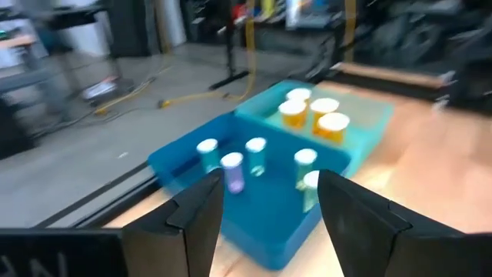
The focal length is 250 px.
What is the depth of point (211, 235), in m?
0.093
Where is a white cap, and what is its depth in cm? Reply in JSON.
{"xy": [306, 155], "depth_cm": 36.8}
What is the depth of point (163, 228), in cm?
6.0
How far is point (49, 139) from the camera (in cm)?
240.2
